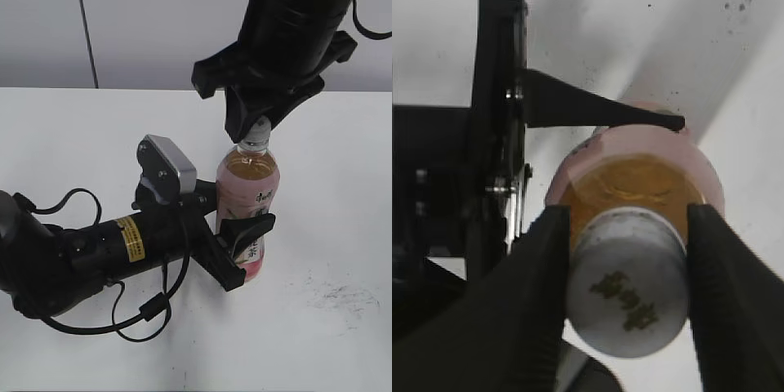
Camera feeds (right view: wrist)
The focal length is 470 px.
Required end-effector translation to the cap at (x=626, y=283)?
left by 0.1 cm, down by 0.0 cm, back by 1.6 cm

